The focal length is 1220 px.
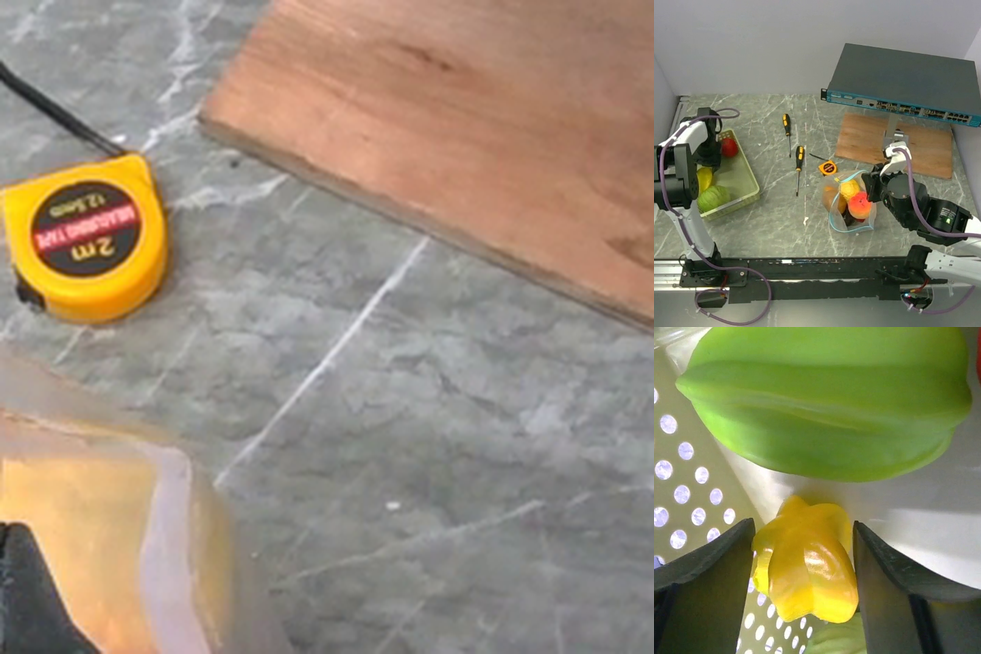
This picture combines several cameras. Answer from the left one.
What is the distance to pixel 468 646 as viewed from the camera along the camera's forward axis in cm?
39.7

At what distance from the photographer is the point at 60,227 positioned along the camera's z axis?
1.404 ft

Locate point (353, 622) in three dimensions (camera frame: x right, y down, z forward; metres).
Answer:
(0.007, 0.094, 0.397)

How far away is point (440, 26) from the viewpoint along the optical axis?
1.572ft

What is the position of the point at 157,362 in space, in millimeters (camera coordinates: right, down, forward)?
(-61, 12, 431)

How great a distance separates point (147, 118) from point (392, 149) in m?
0.09

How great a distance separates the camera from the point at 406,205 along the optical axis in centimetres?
44.9

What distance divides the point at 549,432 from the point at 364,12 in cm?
17.3

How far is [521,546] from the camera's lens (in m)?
0.41

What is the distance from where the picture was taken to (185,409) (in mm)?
424

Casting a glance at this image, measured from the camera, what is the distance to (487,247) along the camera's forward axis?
445 millimetres

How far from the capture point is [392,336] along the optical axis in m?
0.44

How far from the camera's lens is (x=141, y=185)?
0.44 meters

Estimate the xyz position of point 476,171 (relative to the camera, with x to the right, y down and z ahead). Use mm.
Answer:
(49, -54, 455)
